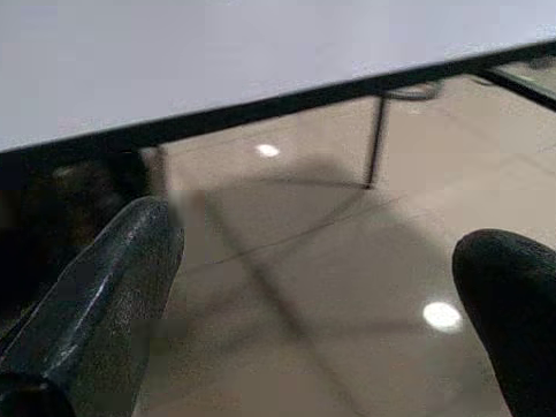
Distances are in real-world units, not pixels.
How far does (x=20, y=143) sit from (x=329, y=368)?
0.800m

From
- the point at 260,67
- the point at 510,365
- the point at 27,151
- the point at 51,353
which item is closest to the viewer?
the point at 51,353

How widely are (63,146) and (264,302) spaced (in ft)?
2.740

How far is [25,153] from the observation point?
22.3cm

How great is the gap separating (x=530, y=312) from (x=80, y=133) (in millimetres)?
218

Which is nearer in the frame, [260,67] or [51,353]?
[51,353]

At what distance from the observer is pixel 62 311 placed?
0.207 feet

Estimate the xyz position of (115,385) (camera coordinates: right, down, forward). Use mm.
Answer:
(-23, 25, 68)

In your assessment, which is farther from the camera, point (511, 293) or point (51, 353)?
point (511, 293)

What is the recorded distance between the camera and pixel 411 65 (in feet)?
1.081

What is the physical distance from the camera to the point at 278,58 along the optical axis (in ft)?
1.073

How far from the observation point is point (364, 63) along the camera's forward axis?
12.82 inches

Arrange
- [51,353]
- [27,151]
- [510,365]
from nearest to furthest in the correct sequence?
[51,353]
[510,365]
[27,151]

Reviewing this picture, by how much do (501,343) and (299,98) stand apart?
0.746 feet

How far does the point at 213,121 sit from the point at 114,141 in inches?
2.18

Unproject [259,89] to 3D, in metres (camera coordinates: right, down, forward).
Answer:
(-0.011, -0.072, 0.284)

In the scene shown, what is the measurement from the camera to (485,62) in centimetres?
36.1

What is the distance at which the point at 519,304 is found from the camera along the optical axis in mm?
78

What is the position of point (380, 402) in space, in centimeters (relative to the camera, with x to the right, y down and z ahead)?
(19.0, 35.8, 86.4)

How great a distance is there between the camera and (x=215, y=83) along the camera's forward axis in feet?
0.947

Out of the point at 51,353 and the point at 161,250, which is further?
the point at 161,250

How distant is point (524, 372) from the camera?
0.076 metres

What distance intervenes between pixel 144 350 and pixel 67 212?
94.9 cm
